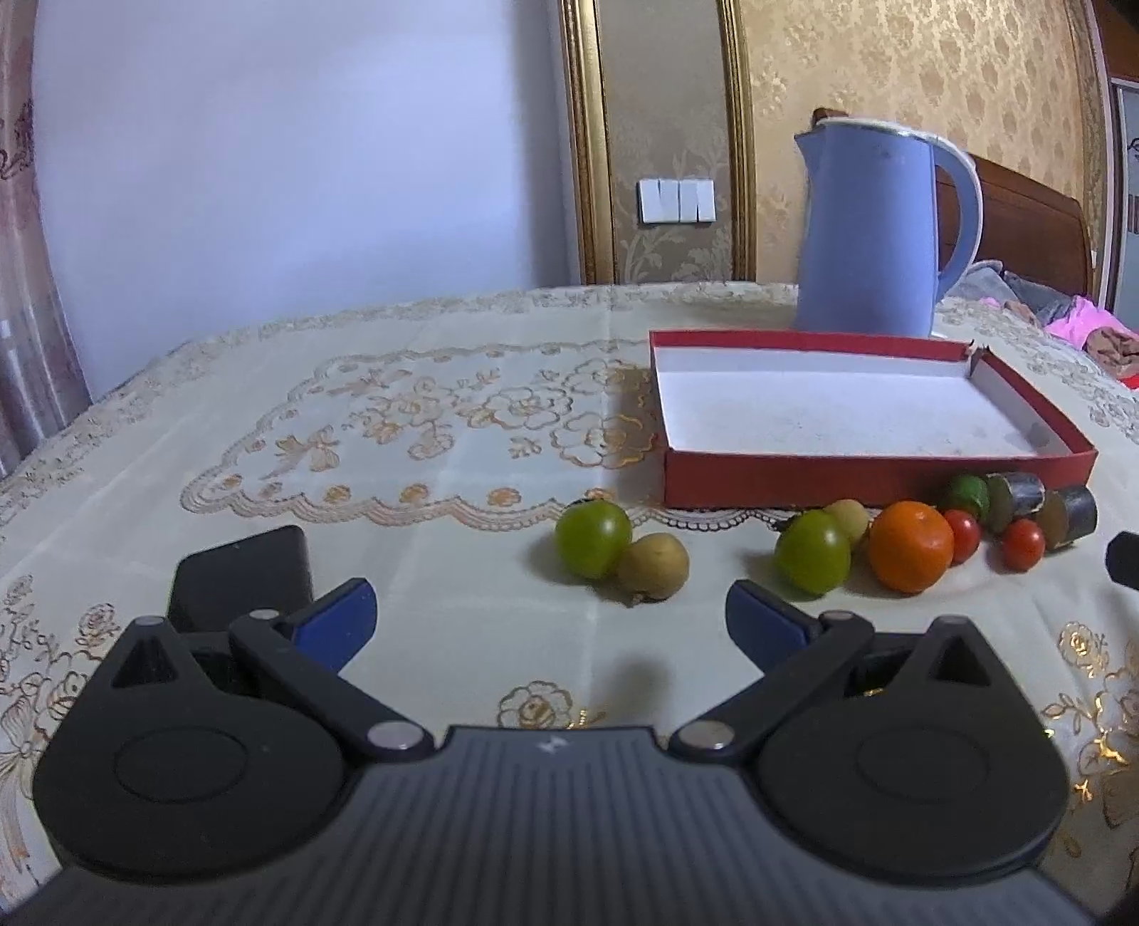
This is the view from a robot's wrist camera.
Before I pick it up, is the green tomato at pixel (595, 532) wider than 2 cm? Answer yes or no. Yes.
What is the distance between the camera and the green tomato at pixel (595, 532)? Somewhere near 22.0 cm.
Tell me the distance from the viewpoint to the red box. 33.7 cm or so.
